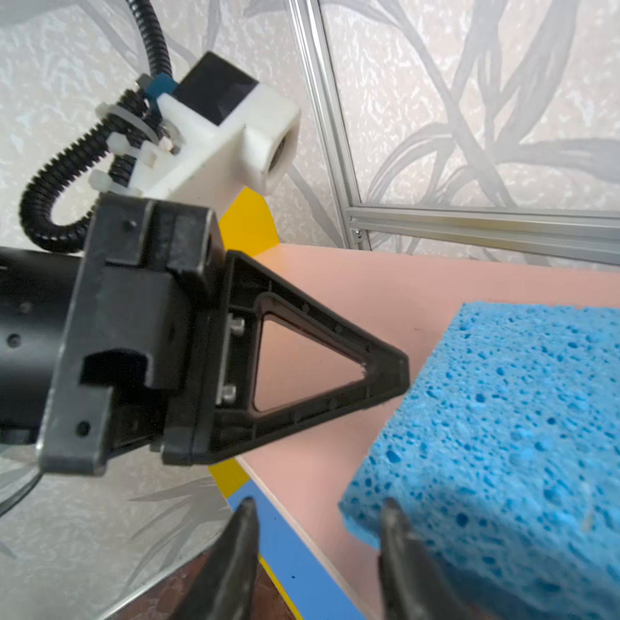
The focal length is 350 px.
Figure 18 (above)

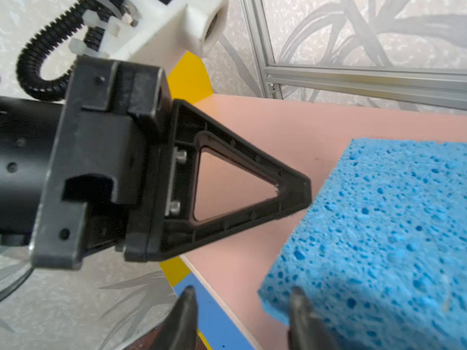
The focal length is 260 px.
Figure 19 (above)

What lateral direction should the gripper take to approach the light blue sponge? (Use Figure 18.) Right.
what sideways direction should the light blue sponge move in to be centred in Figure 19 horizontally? Left.
